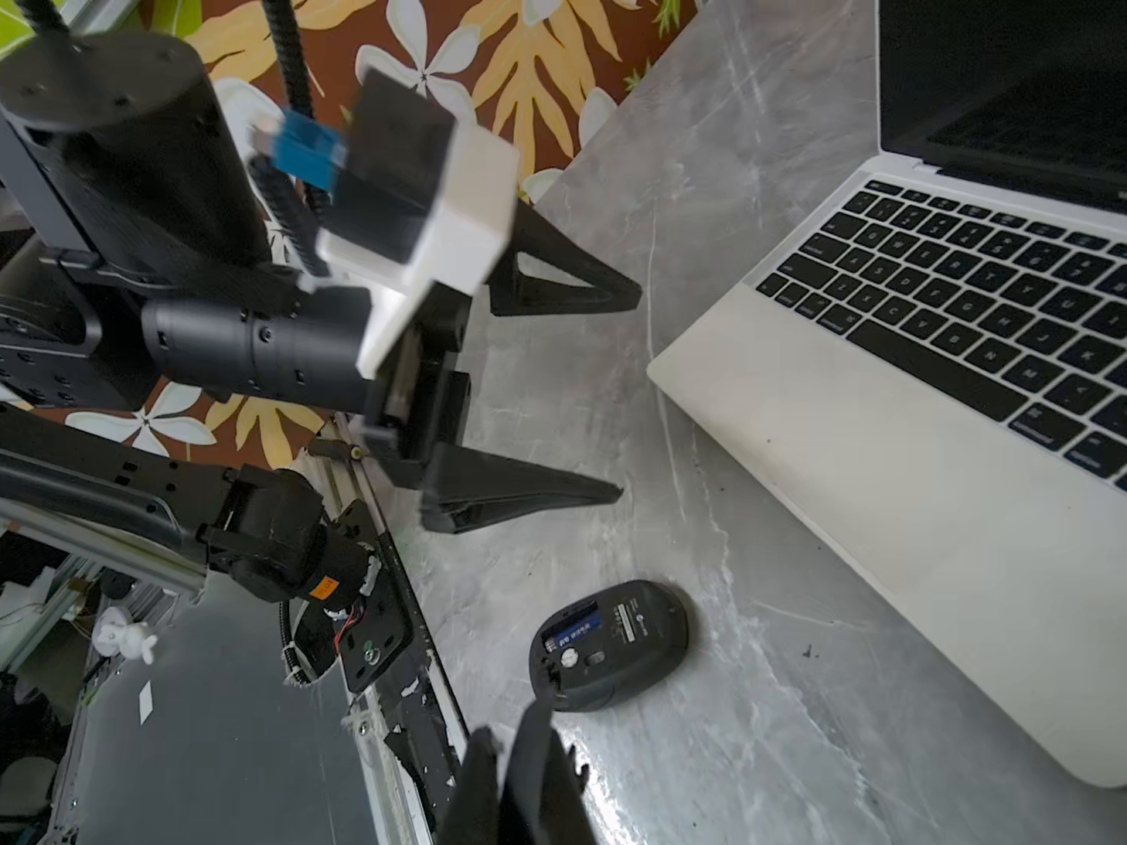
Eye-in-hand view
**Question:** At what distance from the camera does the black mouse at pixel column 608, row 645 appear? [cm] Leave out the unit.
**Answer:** 29.6

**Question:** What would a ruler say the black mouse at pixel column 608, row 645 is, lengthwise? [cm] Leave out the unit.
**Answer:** 10.0

